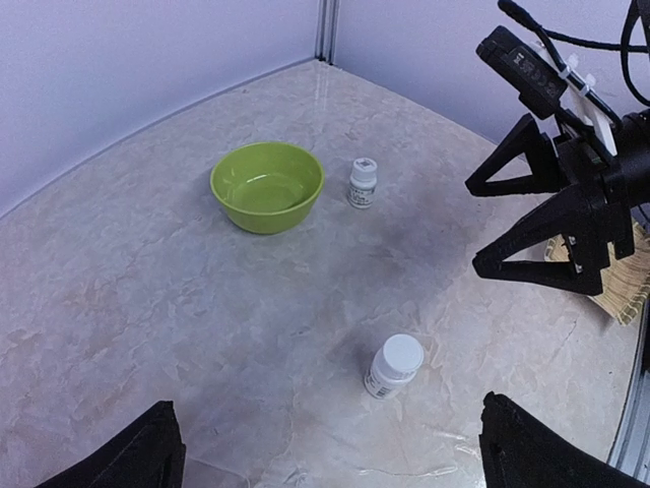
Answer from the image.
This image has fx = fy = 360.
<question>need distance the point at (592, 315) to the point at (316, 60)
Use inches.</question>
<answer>Somewhere around 25.9 in.</answer>
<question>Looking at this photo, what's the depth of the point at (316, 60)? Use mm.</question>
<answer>Approximately 671 mm.</answer>
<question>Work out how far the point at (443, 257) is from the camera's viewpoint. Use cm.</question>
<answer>Estimated at 36.1 cm.</answer>
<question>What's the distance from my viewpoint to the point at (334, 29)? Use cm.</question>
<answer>Around 68.3 cm.</answer>
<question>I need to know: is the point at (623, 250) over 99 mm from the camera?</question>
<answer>yes</answer>
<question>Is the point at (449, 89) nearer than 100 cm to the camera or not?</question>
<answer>yes</answer>
